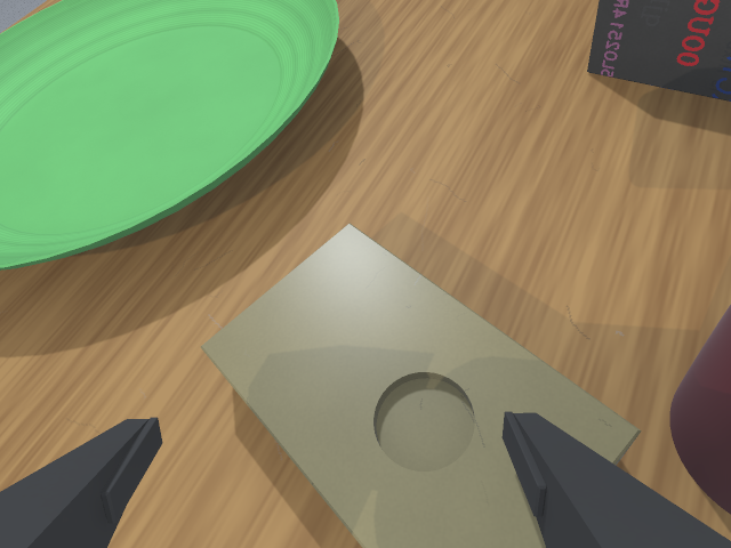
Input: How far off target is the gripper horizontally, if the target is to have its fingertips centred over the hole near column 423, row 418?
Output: around 1.7 cm
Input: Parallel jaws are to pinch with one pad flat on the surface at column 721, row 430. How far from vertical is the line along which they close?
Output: around 88 degrees
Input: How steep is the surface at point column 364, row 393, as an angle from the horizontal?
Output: around 0 degrees
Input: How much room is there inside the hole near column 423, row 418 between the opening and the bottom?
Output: around 0.3 cm
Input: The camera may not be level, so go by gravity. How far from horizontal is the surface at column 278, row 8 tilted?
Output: around 29 degrees
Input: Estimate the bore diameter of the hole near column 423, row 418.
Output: around 2.2 cm
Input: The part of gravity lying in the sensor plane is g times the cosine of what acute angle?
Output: around 52 degrees
